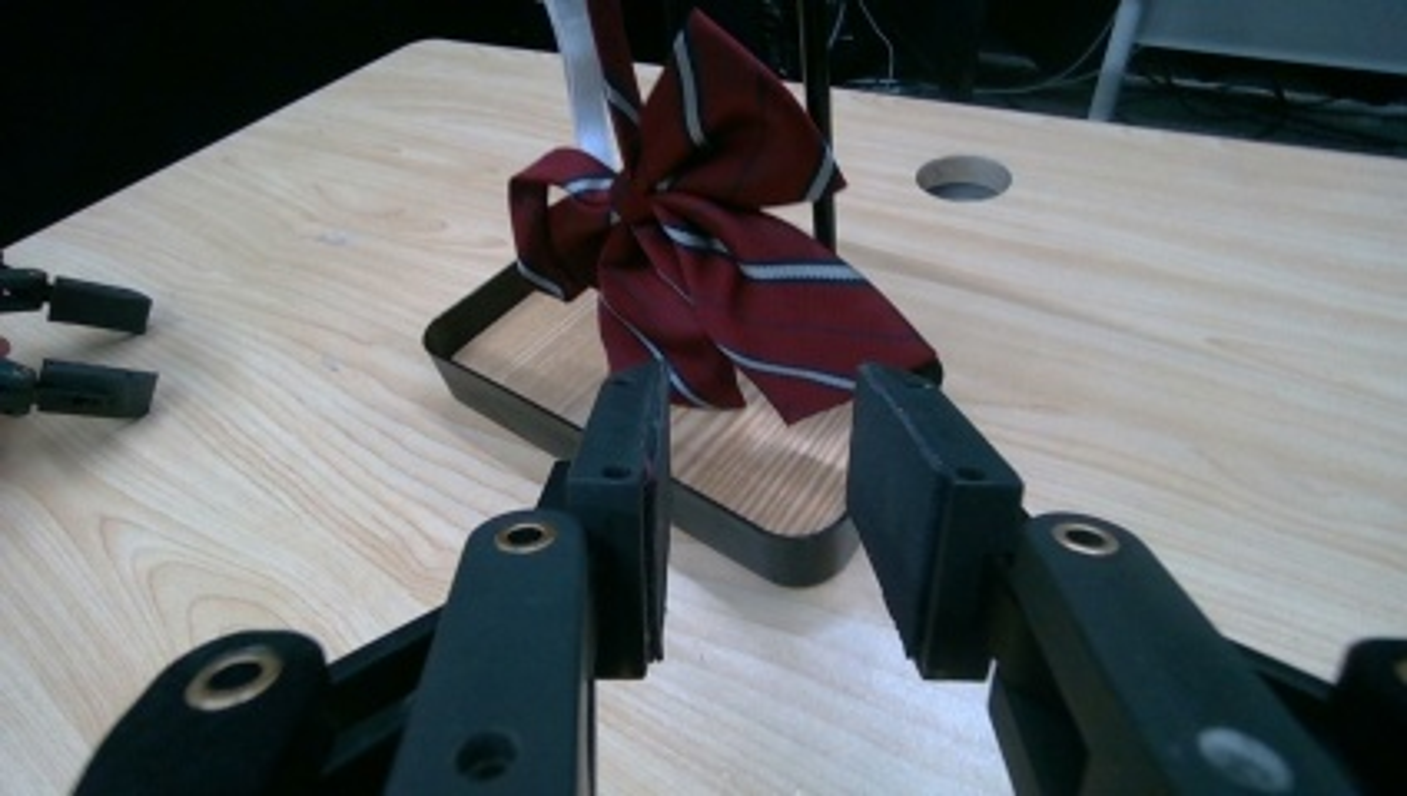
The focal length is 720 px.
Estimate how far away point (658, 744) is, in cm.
20.4
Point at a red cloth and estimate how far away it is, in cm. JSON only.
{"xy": [731, 296], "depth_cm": 22.2}
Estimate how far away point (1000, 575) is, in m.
0.07
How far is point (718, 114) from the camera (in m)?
0.18
